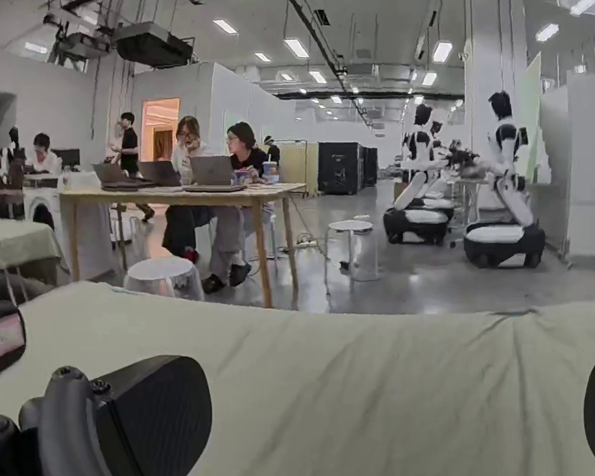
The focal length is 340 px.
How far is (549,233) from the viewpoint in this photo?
271.8 cm

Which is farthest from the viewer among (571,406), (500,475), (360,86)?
(360,86)

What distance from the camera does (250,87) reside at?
26.475 ft

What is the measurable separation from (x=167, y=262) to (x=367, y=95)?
296.64 inches

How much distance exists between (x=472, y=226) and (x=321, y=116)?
660.0 centimetres

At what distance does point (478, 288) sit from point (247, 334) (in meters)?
1.91

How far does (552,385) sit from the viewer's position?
1.557 ft

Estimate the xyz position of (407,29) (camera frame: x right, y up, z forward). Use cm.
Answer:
(251.6, 527.5, 707.7)

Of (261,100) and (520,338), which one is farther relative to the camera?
(261,100)

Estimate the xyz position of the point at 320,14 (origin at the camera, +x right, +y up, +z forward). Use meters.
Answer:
(0.263, 5.708, 7.470)

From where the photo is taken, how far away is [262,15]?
7253mm

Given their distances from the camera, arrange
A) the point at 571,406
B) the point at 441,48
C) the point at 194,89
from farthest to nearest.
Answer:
the point at 194,89 → the point at 441,48 → the point at 571,406

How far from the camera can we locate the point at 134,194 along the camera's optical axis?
1.93 meters

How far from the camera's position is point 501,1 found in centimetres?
409.9

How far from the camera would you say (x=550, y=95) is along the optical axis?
2.49 m

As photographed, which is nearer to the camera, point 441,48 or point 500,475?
point 500,475

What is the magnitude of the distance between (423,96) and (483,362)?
323.26 inches

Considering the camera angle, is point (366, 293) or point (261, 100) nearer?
point (366, 293)

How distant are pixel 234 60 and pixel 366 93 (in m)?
3.79

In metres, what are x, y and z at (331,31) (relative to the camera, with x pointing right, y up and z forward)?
(0.606, 5.398, 7.788)

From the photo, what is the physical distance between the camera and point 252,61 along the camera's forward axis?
27.454 feet

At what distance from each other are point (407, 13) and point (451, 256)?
6881 millimetres

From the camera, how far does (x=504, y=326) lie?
28.88 inches
